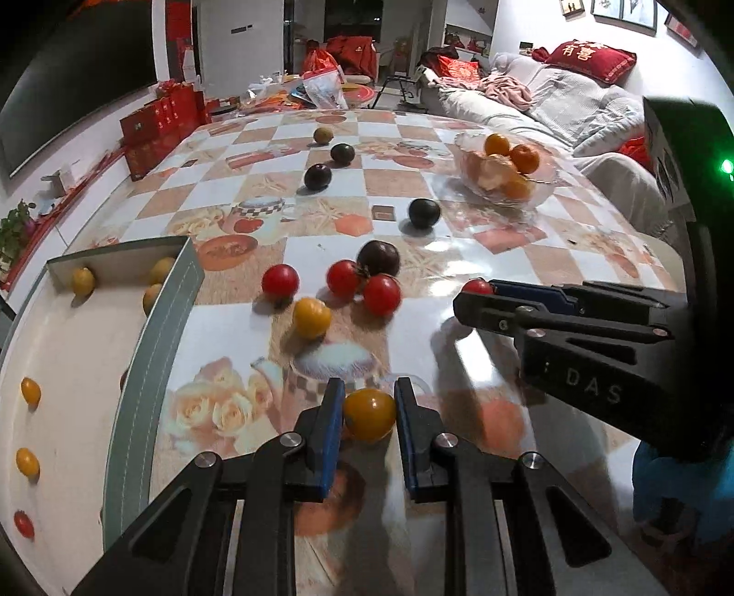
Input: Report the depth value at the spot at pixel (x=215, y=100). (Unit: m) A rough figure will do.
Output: 1.93 m
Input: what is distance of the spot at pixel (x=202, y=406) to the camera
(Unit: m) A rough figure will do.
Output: 0.12 m
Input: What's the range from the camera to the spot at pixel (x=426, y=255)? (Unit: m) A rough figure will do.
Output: 0.20 m
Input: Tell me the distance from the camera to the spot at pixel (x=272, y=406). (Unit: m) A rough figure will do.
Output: 0.13 m
